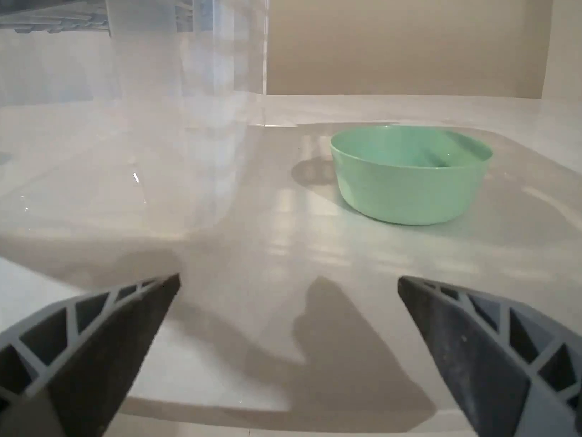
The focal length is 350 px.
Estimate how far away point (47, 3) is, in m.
0.157
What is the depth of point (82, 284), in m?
0.177
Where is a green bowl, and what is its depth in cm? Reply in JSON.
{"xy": [398, 174], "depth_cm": 20.8}
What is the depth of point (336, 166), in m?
0.252
